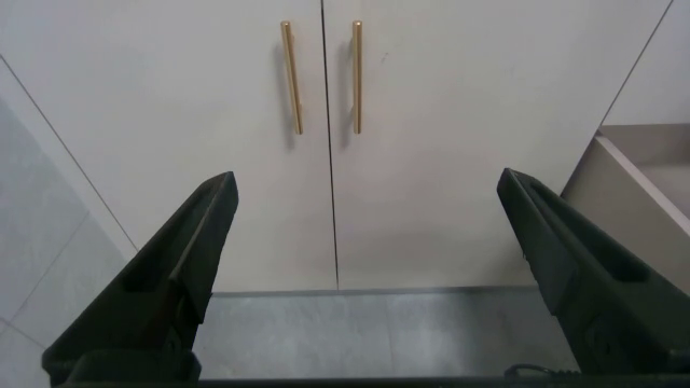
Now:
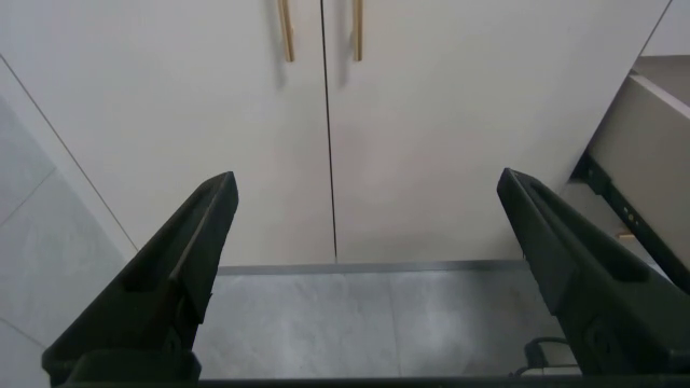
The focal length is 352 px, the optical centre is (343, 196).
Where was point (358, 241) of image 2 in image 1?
[357, 271]
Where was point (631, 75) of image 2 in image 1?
[596, 137]
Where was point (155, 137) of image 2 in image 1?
[179, 188]
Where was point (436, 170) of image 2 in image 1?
[427, 214]
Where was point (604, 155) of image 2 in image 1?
[576, 201]
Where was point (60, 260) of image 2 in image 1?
[94, 293]
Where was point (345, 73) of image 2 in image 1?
[346, 140]
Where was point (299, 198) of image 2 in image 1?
[304, 236]
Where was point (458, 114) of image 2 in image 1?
[446, 170]
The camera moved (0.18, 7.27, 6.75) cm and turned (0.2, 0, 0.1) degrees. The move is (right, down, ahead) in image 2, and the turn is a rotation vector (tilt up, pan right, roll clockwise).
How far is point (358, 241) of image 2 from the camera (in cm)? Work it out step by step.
Same point in image 1: (357, 271)
Lens distortion: small
Without the rotation = (357, 271) rotated by (-0.2, 0, -0.1) degrees = (357, 272)
Parallax in y = 272 - 241 = 31 px
Pixels from centre = 272 - 196 = 76 px
Depth = (focal length × move down - pixels from centre × move ahead) / parallax = (352 × 7.27 - 76 × 6.75) / 31 = (2559.04 - 513) / 31 = 2046.04 / 31 = 66.0 cm
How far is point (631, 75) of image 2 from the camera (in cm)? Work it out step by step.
Same point in image 1: (596, 137)
Lens distortion: small
Without the rotation = (596, 137) rotated by (-0.2, 0, -0.1) degrees = (596, 138)
Parallax in y = 138 - 75 = 63 px
Pixels from centre = 138 - 196 = -58 px
Depth = (focal length × move down - pixels from centre × move ahead) / parallax = (352 × 7.27 - (-58) × 6.75) / 63 = (2559.04 - (-391.5)) / 63 = 2950.54 / 63 = 46.8 cm
